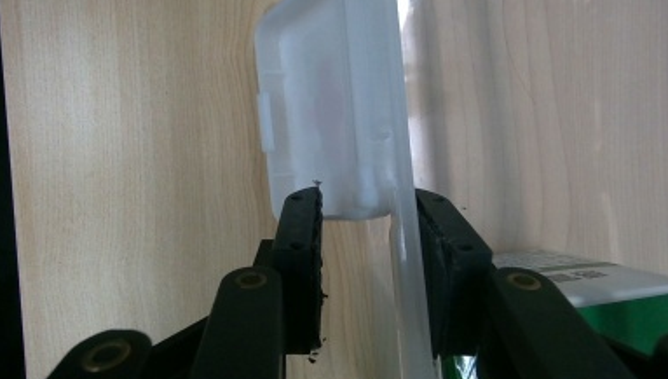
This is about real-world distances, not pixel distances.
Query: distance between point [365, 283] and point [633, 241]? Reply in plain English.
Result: Best guess: 13.6 centimeters.
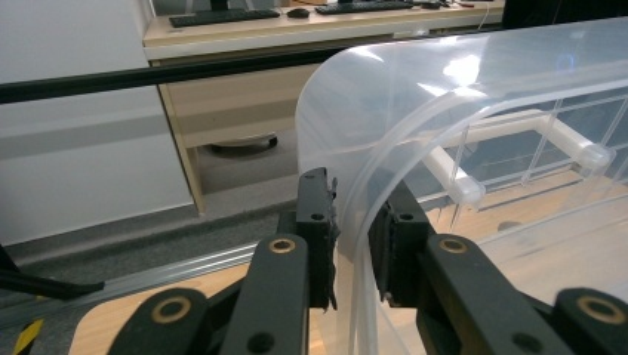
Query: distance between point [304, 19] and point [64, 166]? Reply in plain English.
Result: Best guess: 106.0 centimeters.
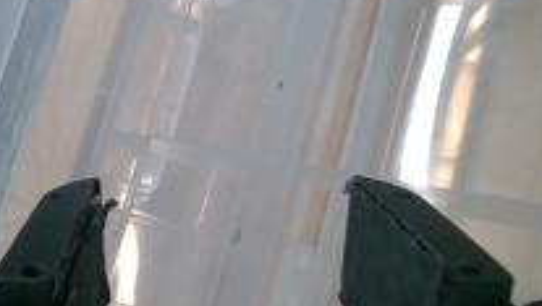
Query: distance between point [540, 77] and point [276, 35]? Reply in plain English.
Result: Best guess: 14.0 centimeters.
